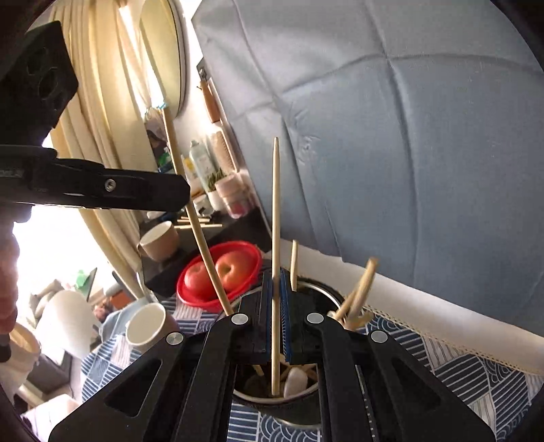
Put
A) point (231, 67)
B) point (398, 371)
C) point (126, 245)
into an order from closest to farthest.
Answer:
point (398, 371) < point (231, 67) < point (126, 245)

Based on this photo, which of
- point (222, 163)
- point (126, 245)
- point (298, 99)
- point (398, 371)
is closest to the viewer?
point (398, 371)

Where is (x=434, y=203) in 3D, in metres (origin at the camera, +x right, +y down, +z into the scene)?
(0.179, -0.024, 0.178)

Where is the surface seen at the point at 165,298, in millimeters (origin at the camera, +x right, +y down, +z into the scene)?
(-256, 175, 439)

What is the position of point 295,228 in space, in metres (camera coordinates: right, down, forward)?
(0.053, 0.005, 0.452)

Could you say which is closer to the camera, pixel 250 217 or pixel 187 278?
pixel 187 278

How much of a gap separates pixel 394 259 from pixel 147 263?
0.563 m

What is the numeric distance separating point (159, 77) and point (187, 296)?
1.068 meters

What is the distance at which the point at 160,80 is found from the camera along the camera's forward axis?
2.532ft

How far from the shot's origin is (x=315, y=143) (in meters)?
0.279

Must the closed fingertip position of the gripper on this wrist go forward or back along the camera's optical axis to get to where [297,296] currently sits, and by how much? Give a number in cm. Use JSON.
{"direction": "back", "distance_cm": 3.3}

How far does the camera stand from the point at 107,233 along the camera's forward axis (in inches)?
32.00

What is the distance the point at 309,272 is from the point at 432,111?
0.337 meters

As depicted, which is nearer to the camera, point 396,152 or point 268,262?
point 396,152

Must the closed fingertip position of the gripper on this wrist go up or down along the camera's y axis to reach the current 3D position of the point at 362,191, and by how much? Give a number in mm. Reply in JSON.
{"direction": "up", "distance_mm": 83}

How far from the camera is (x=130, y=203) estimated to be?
7.7cm

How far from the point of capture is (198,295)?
36.5cm

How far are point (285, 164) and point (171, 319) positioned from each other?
34.1 centimetres

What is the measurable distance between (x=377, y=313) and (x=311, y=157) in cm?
25.5

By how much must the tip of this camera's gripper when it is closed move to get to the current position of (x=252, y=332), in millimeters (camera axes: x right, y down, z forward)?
(-8, 5, -55)

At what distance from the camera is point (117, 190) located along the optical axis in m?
0.070

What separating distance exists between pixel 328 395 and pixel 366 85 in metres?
0.246

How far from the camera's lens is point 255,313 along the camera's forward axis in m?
0.085

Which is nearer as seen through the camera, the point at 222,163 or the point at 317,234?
the point at 317,234

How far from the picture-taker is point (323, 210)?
34.7 cm

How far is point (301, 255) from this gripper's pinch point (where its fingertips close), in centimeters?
32.8

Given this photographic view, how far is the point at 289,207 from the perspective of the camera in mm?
425
